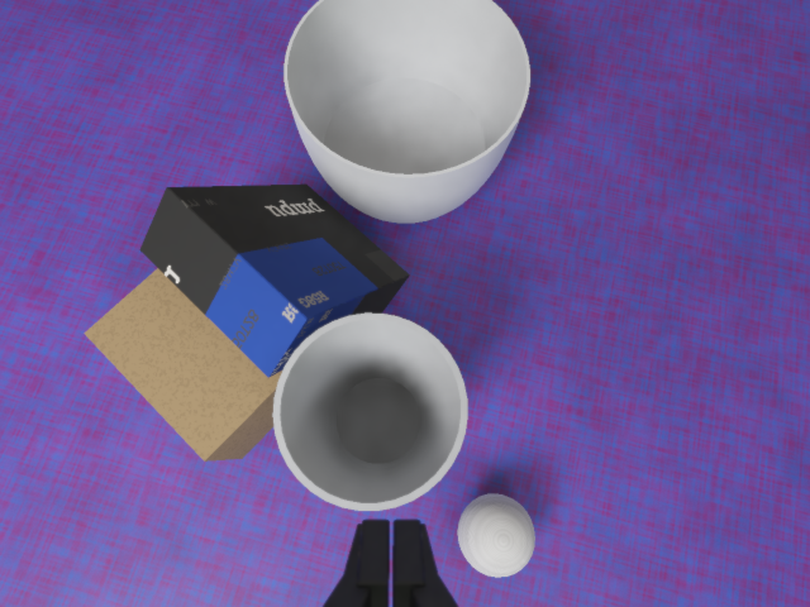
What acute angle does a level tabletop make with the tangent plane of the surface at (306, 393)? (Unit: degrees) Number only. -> 83
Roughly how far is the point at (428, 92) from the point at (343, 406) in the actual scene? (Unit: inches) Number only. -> 9.4
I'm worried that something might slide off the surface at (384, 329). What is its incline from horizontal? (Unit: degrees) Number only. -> 83
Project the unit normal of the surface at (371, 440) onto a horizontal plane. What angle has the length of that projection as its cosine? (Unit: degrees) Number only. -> 90
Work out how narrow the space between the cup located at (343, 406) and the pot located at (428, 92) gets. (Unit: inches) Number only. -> 3.3
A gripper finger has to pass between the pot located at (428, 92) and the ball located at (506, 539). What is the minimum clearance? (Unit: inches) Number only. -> 6.8
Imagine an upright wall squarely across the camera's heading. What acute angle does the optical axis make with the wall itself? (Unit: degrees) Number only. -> 16
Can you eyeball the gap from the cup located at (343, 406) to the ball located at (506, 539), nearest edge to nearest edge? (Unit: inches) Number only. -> 1.5
